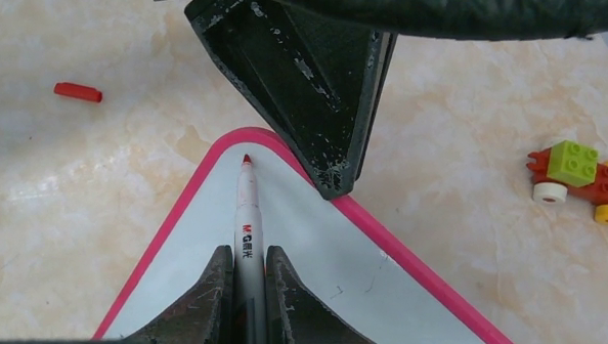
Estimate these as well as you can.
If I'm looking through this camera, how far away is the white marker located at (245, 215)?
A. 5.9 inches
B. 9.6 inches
A.
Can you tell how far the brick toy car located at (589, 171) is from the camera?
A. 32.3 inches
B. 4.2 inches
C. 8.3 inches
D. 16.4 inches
D.
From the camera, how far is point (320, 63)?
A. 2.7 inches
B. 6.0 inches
B.
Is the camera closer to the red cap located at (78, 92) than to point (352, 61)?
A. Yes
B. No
B.
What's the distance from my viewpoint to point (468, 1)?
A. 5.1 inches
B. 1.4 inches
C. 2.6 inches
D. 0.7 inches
C.
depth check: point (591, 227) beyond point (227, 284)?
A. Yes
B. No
A.
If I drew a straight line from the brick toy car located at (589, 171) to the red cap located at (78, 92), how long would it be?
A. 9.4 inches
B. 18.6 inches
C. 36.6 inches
B.
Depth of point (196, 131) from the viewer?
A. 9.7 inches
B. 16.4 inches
B.
